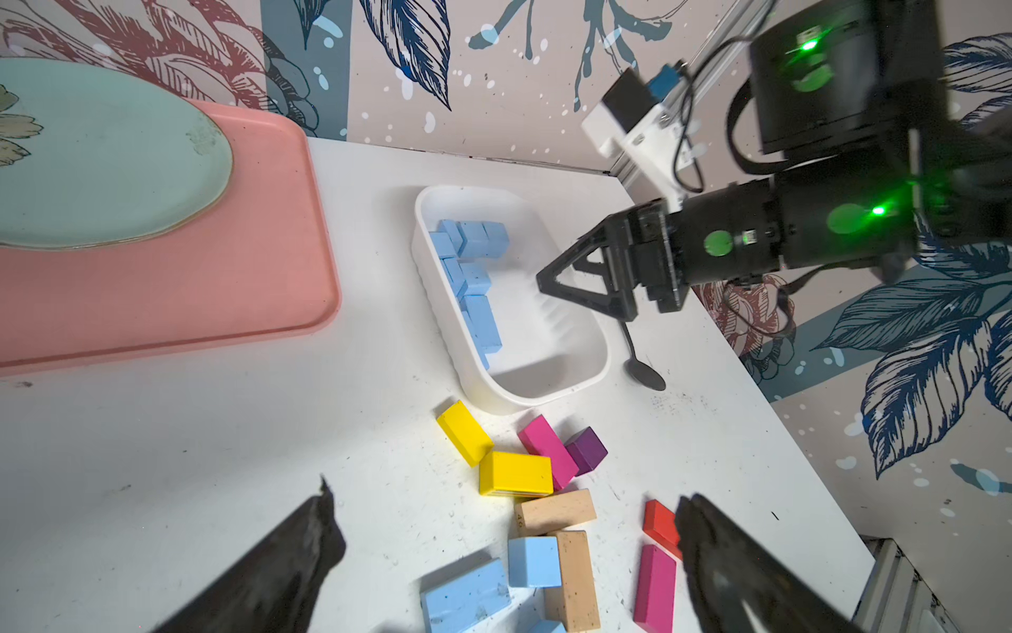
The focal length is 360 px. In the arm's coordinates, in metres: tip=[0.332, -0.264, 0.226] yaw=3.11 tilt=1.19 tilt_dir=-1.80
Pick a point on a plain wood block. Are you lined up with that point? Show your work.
Plain wood block: at (553, 512)
Spot straight below the gripper: (367, 573)
Offset right in the picture ≈ 0.144 m
Offset up in the picture ≈ 0.044 m
Picture right, in the arm's axes = (cos(yaw), sin(yaw)) = (cos(3.11), sin(3.11)) = (-1.000, 0.032)
Picture up, in the arm's axes = (-sin(yaw), cos(yaw)) = (-0.032, -1.000)
Move = offset right × picture right + offset up × picture up = 0.144 × (-1.000, 0.032) + 0.044 × (-0.032, -1.000) = (-0.145, -0.039) m
Goal = tip + move = (0.332, -0.264) + (-0.145, -0.039) = (0.187, -0.303) m
Distance to move = √((-0.145)² + (-0.039)²) = 0.150 m
Lined up (within 0.02 m)? 0.150 ≥ 0.02, so no
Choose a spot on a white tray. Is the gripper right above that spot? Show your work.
White tray: at (553, 357)
Spot straight below the gripper: (367, 573)
Offset right in the picture ≈ 0.165 m
Offset up in the picture ≈ 0.201 m
Picture right, in the arm's axes = (cos(yaw), sin(yaw)) = (cos(3.11), sin(3.11)) = (-1.000, 0.032)
Picture up, in the arm's axes = (-sin(yaw), cos(yaw)) = (-0.032, -1.000)
Move = offset right × picture right + offset up × picture up = 0.165 × (-1.000, 0.032) + 0.201 × (-0.032, -1.000) = (-0.171, -0.196) m
Goal = tip + move = (0.332, -0.264) + (-0.171, -0.196) = (0.161, -0.460) m
Distance to move = √((-0.171)² + (-0.196)²) = 0.260 m
Lined up (within 0.02 m)? 0.260 ≥ 0.02, so no
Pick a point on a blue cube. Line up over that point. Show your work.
Blue cube: at (535, 570)
Spot straight below the gripper: (367, 573)
Offset right in the picture ≈ 0.115 m
Offset up in the picture ≈ 0.004 m
Picture right, in the arm's axes = (cos(yaw), sin(yaw)) = (cos(3.11), sin(3.11)) = (-1.000, 0.032)
Picture up, in the arm's axes = (-sin(yaw), cos(yaw)) = (-0.032, -1.000)
Move = offset right × picture right + offset up × picture up = 0.115 × (-1.000, 0.032) + 0.004 × (-0.032, -1.000) = (-0.115, 0.000) m
Goal = tip + move = (0.332, -0.264) + (-0.115, 0.000) = (0.217, -0.264) m
Distance to move = √((-0.115)² + 0.000²) = 0.115 m
Lined up before moving (within 0.02 m)? 0.115 ≥ 0.02, so no
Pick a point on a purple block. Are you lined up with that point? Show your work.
Purple block: at (585, 447)
Spot straight below the gripper: (367, 573)
Offset right in the picture ≈ 0.174 m
Offset up in the picture ≈ 0.097 m
Picture right, in the arm's axes = (cos(yaw), sin(yaw)) = (cos(3.11), sin(3.11)) = (-1.000, 0.032)
Picture up, in the arm's axes = (-sin(yaw), cos(yaw)) = (-0.032, -1.000)
Move = offset right × picture right + offset up × picture up = 0.174 × (-1.000, 0.032) + 0.097 × (-0.032, -1.000) = (-0.177, -0.091) m
Goal = tip + move = (0.332, -0.264) + (-0.177, -0.091) = (0.155, -0.355) m
Distance to move = √((-0.177)² + (-0.091)²) = 0.199 m
Lined up (within 0.02 m)? 0.199 ≥ 0.02, so no
